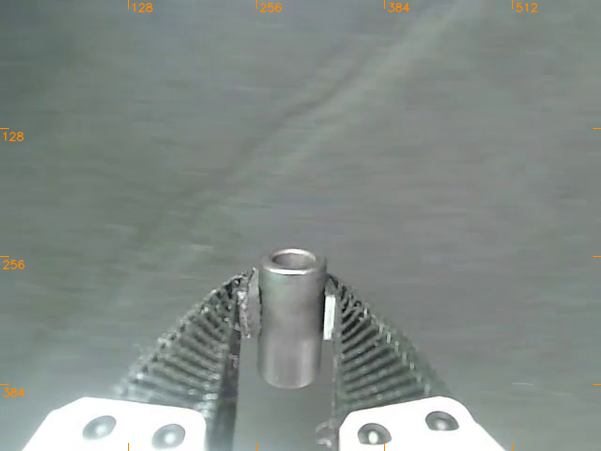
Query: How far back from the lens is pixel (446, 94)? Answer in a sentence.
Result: Along the camera's viewing axis, pixel (446, 94) is 16.7 centimeters out.
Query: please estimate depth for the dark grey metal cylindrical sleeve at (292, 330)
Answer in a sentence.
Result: From the look of it, the dark grey metal cylindrical sleeve at (292, 330) is 12.3 centimeters from the camera.
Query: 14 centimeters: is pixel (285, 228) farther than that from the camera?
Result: yes
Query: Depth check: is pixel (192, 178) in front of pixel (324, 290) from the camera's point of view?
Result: no
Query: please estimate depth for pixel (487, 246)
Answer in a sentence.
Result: Pixel (487, 246) is at a depth of 18.4 centimeters.
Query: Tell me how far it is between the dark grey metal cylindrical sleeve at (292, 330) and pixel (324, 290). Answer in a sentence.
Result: The dark grey metal cylindrical sleeve at (292, 330) and pixel (324, 290) are 1.5 centimeters apart.
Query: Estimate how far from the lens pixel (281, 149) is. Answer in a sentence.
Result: The distance between the lens and pixel (281, 149) is 17.4 centimeters.
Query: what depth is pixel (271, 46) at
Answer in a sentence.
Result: The distance from the camera to pixel (271, 46) is 16.3 centimeters.
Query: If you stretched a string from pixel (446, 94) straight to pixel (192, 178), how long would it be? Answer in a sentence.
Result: Pixel (446, 94) and pixel (192, 178) are 10.8 centimeters apart.
